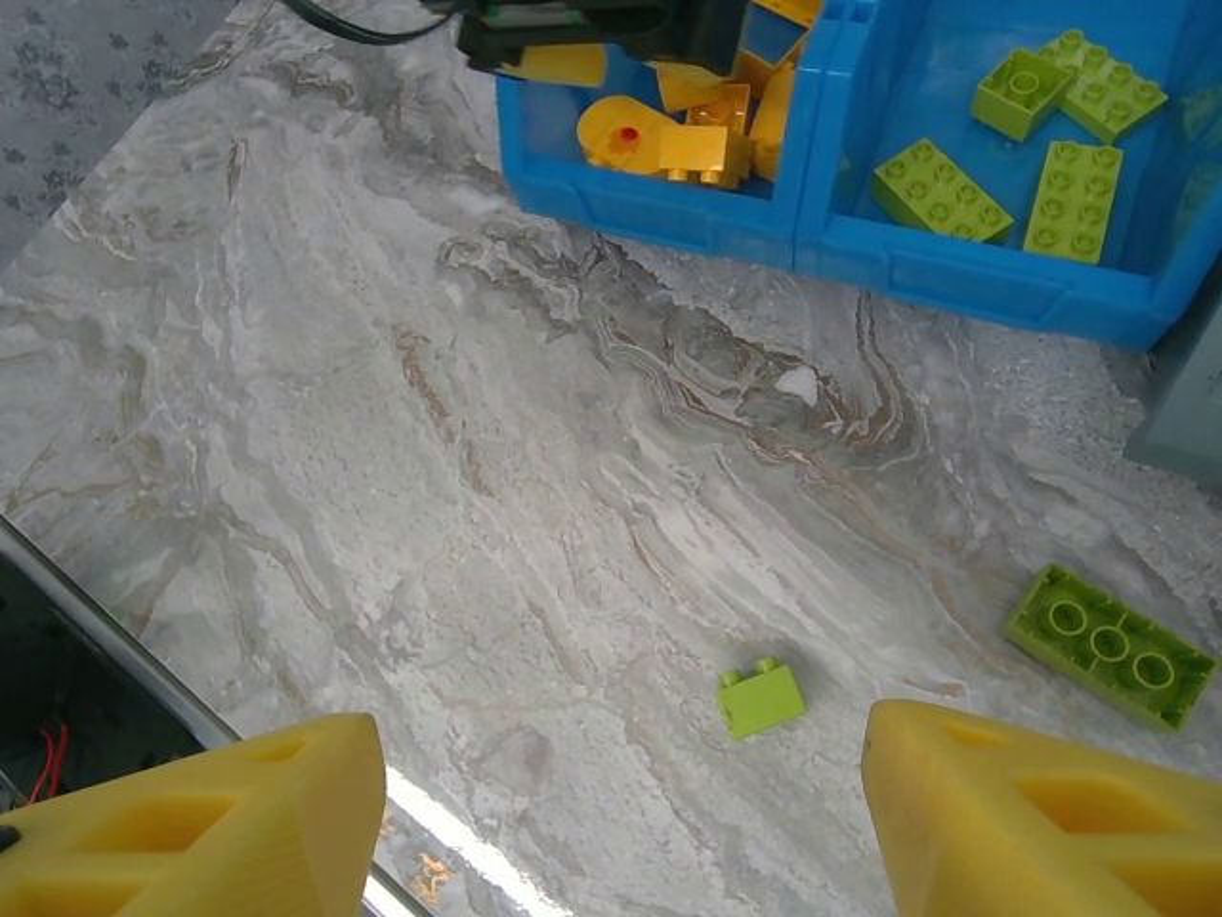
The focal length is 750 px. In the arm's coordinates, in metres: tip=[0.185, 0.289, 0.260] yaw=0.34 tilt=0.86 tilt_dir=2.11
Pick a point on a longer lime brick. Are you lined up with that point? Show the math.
Longer lime brick: pixel (1108, 646)
Spot straight below the gripper: (753, 759)
Offset right in the picture ≈ 0.140 m
Offset up in the picture ≈ 0.036 m
Picture right, in the arm's axes = (cos(yaw), sin(yaw)) = (cos(0.34), sin(0.34)) = (0.943, 0.333)
Picture up, in the arm's axes = (-sin(yaw), cos(yaw)) = (-0.333, 0.943)
Move = offset right × picture right + offset up × picture up = 0.140 × (0.943, 0.333) + 0.036 × (-0.333, 0.943) = (0.120, 0.081) m
Goal = tip + move = (0.185, 0.289) + (0.120, 0.081) = (0.305, 0.370) m
Length of the move = √(0.120² + 0.081²) = 0.145 m
Lined up (within 0.02 m)? 0.145 ≥ 0.02, so no
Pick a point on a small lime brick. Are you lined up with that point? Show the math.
Small lime brick: pixel (760, 696)
Spot straight below the gripper: (753, 759)
Offset right in the picture ≈ 0.007 m
Offset up in the picture ≈ 0.022 m
Picture right, in the arm's axes = (cos(yaw), sin(yaw)) = (cos(0.34), sin(0.34)) = (0.943, 0.333)
Picture up, in the arm's axes = (-sin(yaw), cos(yaw)) = (-0.333, 0.943)
Move = offset right × picture right + offset up × picture up = 0.007 × (0.943, 0.333) + 0.022 × (-0.333, 0.943) = (-0.001, 0.023) m
Goal = tip + move = (0.185, 0.289) + (-0.001, 0.023) = (0.184, 0.312) m
Length of the move = √((-0.001)² + 0.023²) = 0.023 m
Lined up (within 0.02 m)? 0.023 ≥ 0.02, so no
